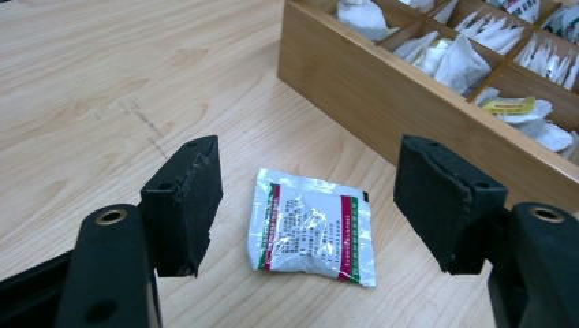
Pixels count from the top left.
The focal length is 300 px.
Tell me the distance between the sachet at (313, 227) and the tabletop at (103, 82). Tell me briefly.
It comes to 21.9 cm.
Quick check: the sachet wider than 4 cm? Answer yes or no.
Yes
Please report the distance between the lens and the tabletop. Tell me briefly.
That's 25.6 cm.
